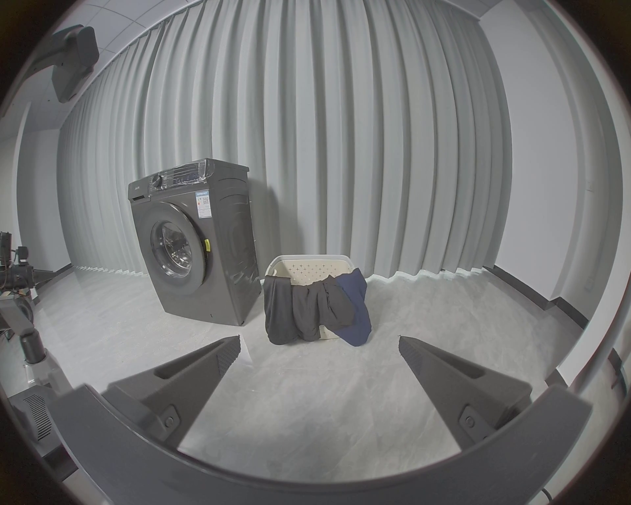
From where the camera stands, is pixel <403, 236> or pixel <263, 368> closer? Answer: pixel <263, 368>
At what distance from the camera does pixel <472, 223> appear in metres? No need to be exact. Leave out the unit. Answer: 1.15
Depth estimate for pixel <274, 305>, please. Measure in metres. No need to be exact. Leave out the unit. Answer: 0.64
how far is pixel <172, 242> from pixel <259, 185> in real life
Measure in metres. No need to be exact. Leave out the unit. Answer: 0.66
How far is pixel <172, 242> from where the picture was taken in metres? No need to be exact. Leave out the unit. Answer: 0.79
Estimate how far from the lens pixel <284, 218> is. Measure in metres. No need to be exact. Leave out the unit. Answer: 1.15
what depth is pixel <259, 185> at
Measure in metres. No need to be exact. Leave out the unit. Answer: 1.10
